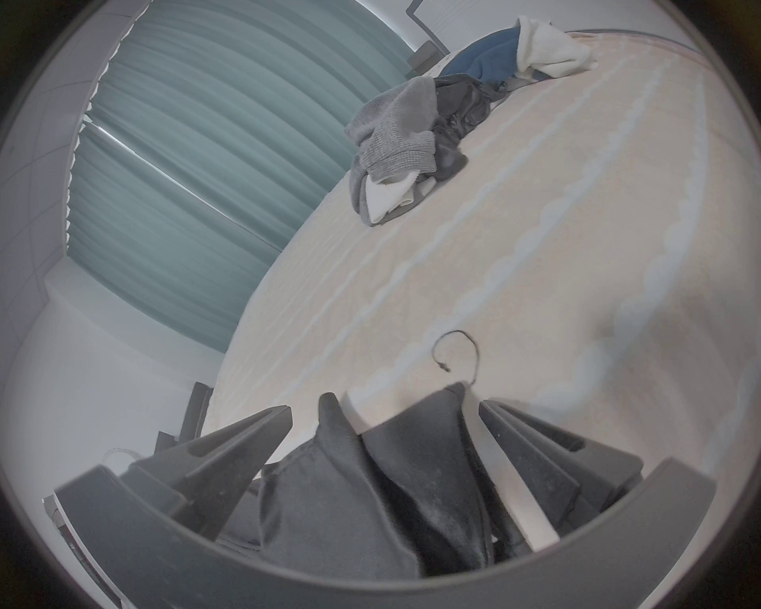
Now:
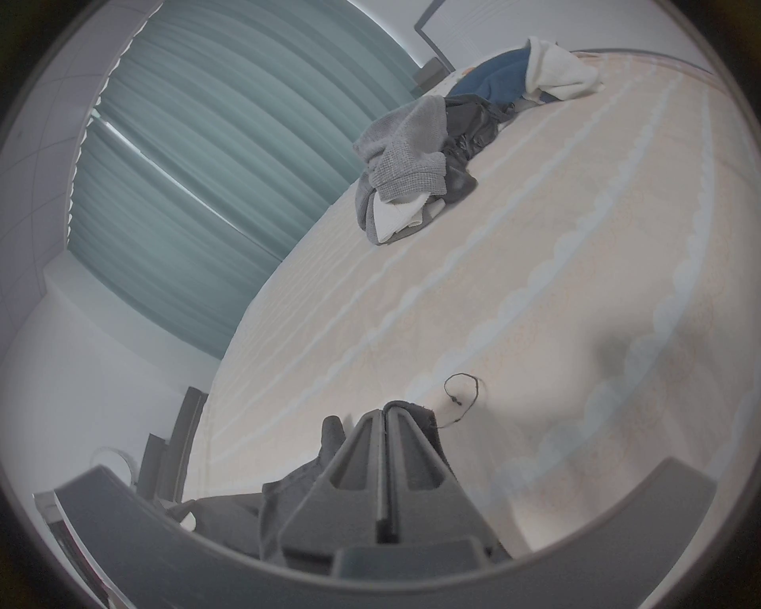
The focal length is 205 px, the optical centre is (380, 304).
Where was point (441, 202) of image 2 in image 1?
[432, 180]
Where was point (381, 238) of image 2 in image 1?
[373, 219]
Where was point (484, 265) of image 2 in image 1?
[472, 237]
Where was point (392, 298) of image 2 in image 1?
[384, 275]
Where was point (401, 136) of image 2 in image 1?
[389, 116]
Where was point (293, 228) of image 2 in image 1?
[292, 218]
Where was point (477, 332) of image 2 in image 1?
[464, 300]
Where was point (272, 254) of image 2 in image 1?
[271, 245]
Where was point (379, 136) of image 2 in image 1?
[370, 119]
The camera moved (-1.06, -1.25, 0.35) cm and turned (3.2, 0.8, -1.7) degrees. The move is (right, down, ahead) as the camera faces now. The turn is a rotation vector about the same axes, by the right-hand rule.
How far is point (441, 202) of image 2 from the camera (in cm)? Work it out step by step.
Match in image 1: (432, 180)
Lens distortion: too large to triangulate
Depth ~ 23.2 cm
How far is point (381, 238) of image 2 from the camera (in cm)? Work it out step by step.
Match in image 1: (373, 219)
Lens distortion: small
Without the rotation = (373, 219) rotated by (-3.2, -0.8, 1.7) degrees = (373, 232)
Parallax in x = 373 - 381 = -8 px, too small to triangulate
Depth ~ 27.4 cm
